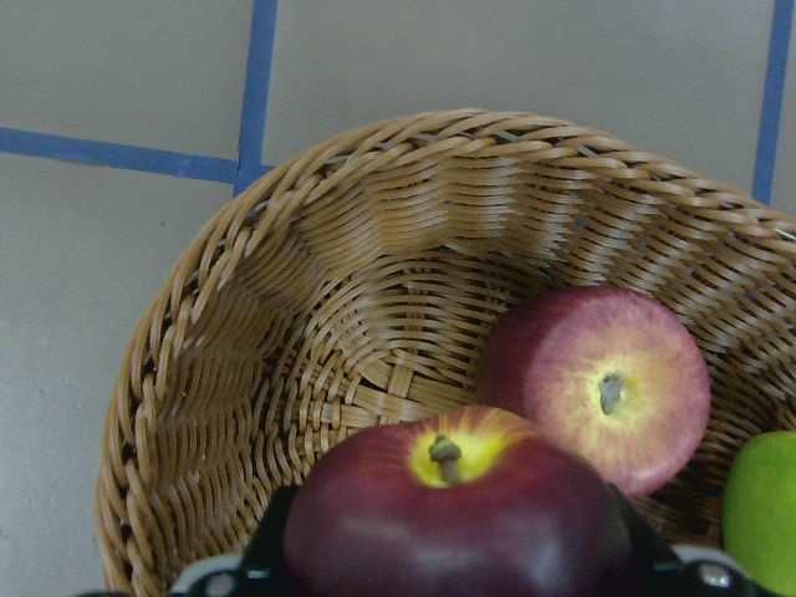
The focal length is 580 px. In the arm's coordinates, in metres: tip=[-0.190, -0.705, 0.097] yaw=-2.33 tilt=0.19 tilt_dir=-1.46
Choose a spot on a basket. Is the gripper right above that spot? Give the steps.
Basket: at (330, 310)
Where the gripper would land: (443, 508)
Error right in the picture ≈ -0.031 m
Error up in the picture ≈ 0.057 m
Picture right, in the arm's axes = (cos(yaw), sin(yaw)) = (cos(-2.33), sin(-2.33)) = (-0.688, -0.725)
Picture up, in the arm's axes = (-sin(yaw), cos(yaw)) = (0.725, -0.688)
Move = error right · picture right + error up · picture up = -0.031 · (-0.688, -0.725) + 0.057 · (0.725, -0.688) = (0.063, -0.017) m
Goal = tip + move = (-0.190, -0.705) + (0.063, -0.017) = (-0.127, -0.722) m
Distance to move = √(0.063² + (-0.017)²) = 0.065 m
Lined up (within 0.02 m)? 0.065 ≥ 0.02, so no
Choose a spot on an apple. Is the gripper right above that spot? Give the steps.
Apple: at (598, 363)
Where the gripper would land: (443, 508)
Error right in the picture ≈ 0.055 m
Error up in the picture ≈ 0.037 m
Picture right, in the arm's axes = (cos(yaw), sin(yaw)) = (cos(-2.33), sin(-2.33)) = (-0.688, -0.725)
Picture up, in the arm's axes = (-sin(yaw), cos(yaw)) = (0.725, -0.688)
Move = error right · picture right + error up · picture up = 0.055 · (-0.688, -0.725) + 0.037 · (0.725, -0.688) = (-0.011, -0.065) m
Goal = tip + move = (-0.190, -0.705) + (-0.011, -0.065) = (-0.201, -0.770) m
Distance to move = √((-0.011)² + (-0.065)²) = 0.066 m
Lined up (within 0.02 m)? 0.066 ≥ 0.02, so no
